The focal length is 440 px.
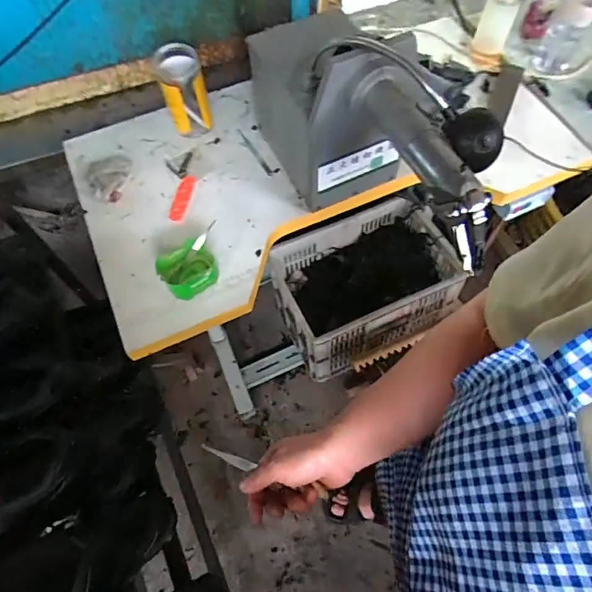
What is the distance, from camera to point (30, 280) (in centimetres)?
79.1

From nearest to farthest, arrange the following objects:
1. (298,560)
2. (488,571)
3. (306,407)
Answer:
1. (488,571)
2. (298,560)
3. (306,407)

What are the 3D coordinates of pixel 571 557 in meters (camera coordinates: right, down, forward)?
(0.126, 0.119, 0.202)

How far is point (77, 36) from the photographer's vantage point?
1.028 metres

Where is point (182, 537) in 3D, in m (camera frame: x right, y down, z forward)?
(-0.331, 0.708, 1.299)

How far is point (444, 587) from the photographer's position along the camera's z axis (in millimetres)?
280

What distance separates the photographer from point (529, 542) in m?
0.219

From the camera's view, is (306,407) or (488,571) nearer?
(488,571)

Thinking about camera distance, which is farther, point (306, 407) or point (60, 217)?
point (60, 217)

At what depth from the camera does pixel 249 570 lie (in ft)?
4.236

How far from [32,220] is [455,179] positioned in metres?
1.934

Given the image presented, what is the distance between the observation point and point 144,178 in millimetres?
936

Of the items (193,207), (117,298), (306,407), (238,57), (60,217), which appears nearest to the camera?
(117,298)

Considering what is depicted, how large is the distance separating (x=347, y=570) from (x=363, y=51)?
1332 mm

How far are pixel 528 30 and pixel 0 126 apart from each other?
1.327m

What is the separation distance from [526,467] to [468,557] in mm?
70

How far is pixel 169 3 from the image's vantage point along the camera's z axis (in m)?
1.032

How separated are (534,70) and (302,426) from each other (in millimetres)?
1190

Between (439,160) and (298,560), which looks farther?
(298,560)

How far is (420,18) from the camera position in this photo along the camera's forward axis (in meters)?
1.306

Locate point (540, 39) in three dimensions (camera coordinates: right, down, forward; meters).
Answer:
(0.600, -0.628, 1.087)

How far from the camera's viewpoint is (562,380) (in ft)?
0.704

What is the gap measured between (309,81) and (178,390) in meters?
1.146
